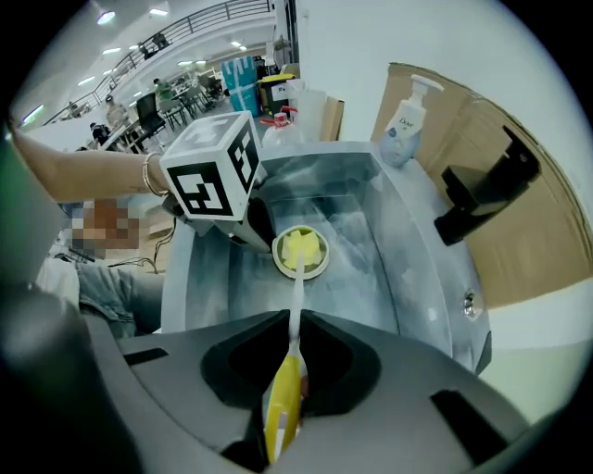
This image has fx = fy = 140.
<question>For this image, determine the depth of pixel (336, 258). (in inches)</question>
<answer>12 inches</answer>
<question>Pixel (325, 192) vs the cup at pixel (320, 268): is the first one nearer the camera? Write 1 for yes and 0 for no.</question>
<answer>0</answer>
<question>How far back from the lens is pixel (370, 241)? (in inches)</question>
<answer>12 inches</answer>
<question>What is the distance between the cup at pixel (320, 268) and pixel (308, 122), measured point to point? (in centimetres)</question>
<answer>102 centimetres</answer>
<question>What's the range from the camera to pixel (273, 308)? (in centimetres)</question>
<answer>25 centimetres</answer>
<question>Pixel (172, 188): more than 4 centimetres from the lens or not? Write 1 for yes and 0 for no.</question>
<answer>1</answer>
